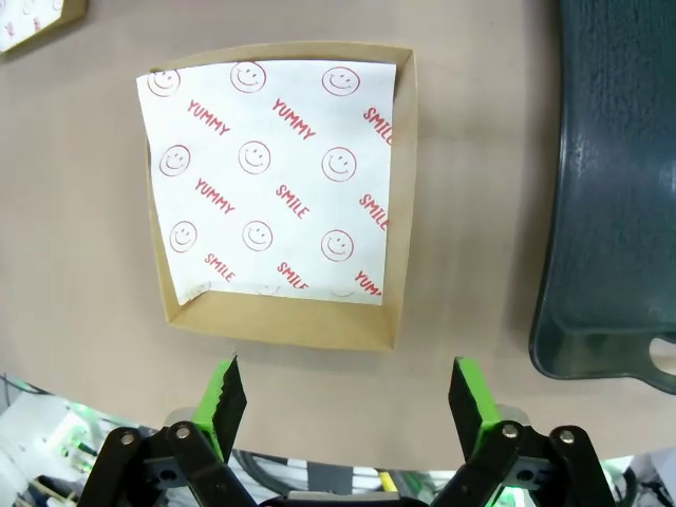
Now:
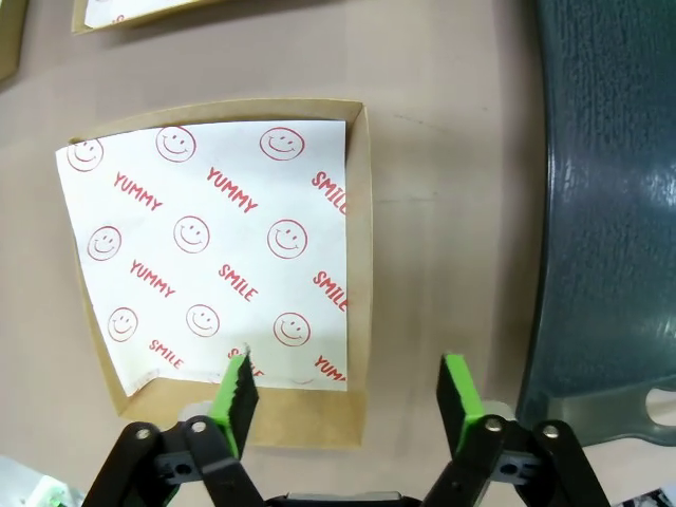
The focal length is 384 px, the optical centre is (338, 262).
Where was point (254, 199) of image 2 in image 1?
[312, 128]
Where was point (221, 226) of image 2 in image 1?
[282, 150]
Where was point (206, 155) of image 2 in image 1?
[274, 88]
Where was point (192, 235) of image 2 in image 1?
[255, 157]
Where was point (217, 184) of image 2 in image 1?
[281, 113]
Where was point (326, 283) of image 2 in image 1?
[371, 205]
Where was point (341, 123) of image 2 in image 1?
[392, 66]
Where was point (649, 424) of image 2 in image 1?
[651, 368]
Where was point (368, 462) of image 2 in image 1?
[394, 379]
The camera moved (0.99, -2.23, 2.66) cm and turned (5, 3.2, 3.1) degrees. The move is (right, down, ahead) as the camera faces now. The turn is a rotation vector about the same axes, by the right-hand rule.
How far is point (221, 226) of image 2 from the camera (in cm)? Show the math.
Same point in image 1: (282, 150)
Lens distortion: small
With the camera's turn undone = (282, 150) rotated by (-5, -3.2, -3.1) degrees = (256, 188)
Shift in y = 188 − 226 = -38 px
Pixels from centre = 188 − 262 = -74 px
Depth = (focal length × move down − pixels from centre × move ahead) ÷ shift = (384 × (-2.23) − (-74) × 2.66) ÷ (-38) = (-856.32 − (-196.84)) ÷ (-38) = -659.48 ÷ (-38) = 17.4 cm
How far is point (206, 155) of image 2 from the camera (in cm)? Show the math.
Same point in image 1: (274, 88)
Lens distortion: too large to triangulate
Depth by eye ≈ 14.7 cm
